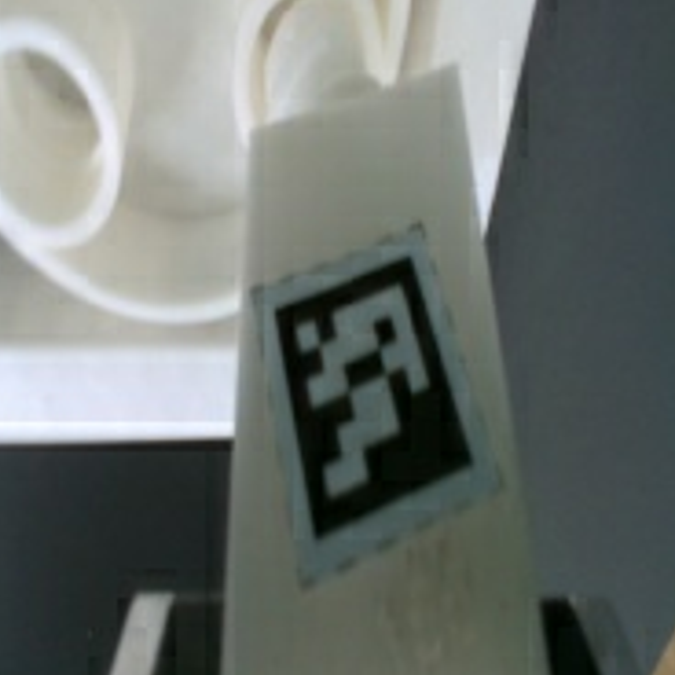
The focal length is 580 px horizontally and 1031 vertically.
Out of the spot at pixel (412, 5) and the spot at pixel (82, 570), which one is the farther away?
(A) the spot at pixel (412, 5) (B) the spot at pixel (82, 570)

B

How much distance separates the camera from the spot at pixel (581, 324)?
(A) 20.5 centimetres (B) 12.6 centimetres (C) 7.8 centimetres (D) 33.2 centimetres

A

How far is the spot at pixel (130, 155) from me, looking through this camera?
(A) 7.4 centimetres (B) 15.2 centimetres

B

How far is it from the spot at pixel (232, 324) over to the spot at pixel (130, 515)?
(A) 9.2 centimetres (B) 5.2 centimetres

A

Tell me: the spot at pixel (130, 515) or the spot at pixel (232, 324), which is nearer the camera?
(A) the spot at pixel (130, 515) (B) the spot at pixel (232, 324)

B

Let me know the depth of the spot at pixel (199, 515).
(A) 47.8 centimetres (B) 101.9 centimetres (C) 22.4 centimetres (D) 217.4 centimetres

C

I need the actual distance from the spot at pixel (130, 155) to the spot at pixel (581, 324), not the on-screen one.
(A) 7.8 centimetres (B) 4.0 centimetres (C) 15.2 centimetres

C

